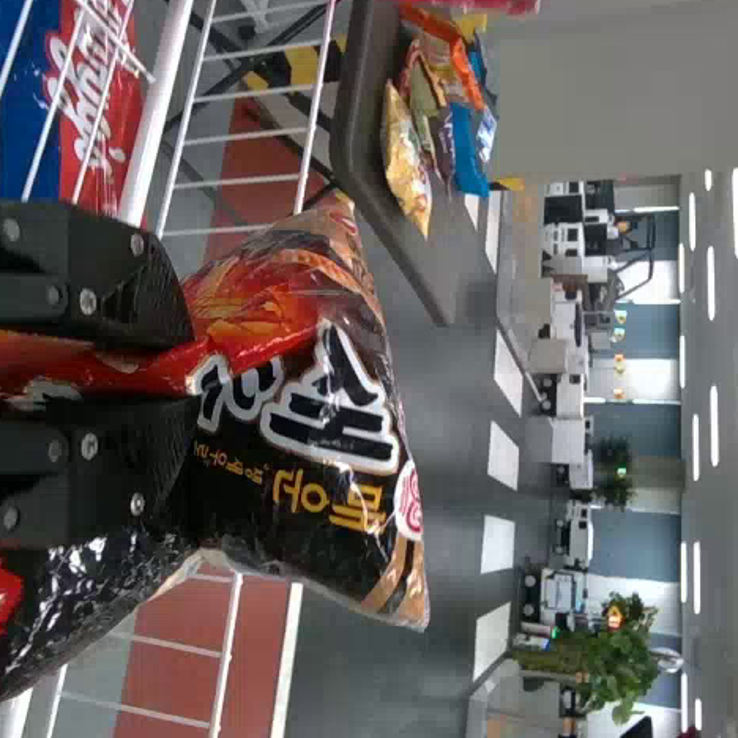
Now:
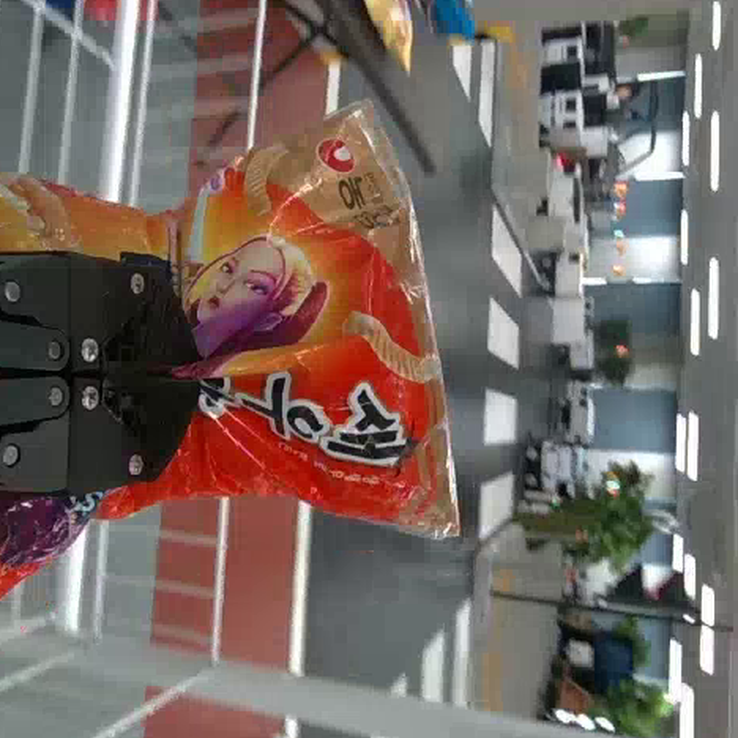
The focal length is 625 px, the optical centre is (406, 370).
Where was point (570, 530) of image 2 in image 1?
[570, 670]
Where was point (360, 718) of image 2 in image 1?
out of view
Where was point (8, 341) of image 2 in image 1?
on the gripper
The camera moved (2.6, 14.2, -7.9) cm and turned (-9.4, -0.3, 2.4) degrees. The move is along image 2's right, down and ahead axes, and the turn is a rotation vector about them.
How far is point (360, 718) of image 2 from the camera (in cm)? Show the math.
In image 1: out of view, so can't triangulate
Estimated depth ≈ 29.3 cm
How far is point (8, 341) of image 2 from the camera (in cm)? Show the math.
In image 1: it moves with the camera, so can't triangulate
Estimated depth ≈ 11.6 cm
